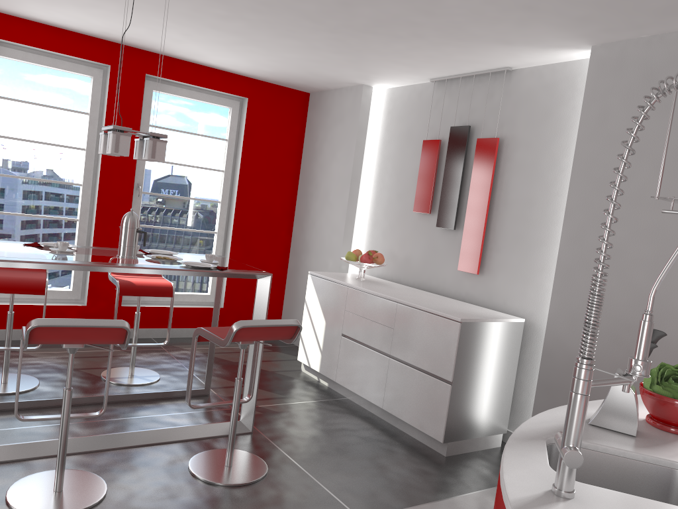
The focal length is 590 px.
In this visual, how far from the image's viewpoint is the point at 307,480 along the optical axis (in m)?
3.11

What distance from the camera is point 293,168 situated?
617 centimetres

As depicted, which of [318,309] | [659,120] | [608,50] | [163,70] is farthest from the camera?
[163,70]

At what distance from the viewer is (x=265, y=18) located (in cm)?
381

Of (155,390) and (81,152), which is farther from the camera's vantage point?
(81,152)

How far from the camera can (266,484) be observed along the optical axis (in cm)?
300

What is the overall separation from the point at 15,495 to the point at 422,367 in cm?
235

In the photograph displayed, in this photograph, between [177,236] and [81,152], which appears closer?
[81,152]

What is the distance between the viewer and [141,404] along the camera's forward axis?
3.86 meters

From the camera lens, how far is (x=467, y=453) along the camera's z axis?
12.4 ft

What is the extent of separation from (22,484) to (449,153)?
11.6ft

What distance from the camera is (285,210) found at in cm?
618

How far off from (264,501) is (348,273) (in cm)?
269

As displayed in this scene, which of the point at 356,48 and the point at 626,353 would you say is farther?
the point at 356,48

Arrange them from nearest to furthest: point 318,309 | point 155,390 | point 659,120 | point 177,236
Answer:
1. point 659,120
2. point 155,390
3. point 318,309
4. point 177,236

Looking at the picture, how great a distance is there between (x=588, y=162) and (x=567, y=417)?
2.54 metres

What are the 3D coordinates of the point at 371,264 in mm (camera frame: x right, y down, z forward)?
(264, 77, 4730)

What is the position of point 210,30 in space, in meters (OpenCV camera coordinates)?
(-0.94, -1.63, 4.28)

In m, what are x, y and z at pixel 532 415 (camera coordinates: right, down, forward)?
(1.21, 1.01, 3.67)

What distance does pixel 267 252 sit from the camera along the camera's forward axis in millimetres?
6139

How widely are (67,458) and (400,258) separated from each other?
304cm

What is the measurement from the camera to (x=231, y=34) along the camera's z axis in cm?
431

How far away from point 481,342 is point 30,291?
288cm
